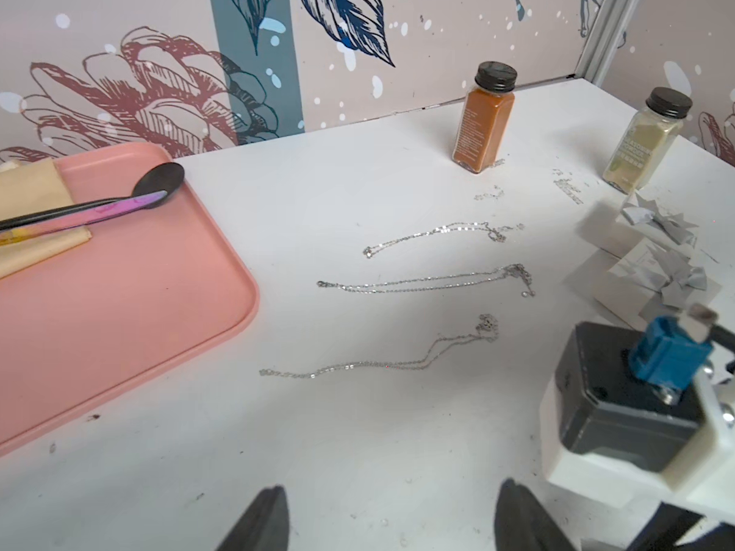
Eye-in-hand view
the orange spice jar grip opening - 4.9 cm.
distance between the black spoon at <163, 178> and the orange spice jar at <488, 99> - 33.4 cm.
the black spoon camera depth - 39.0 cm.
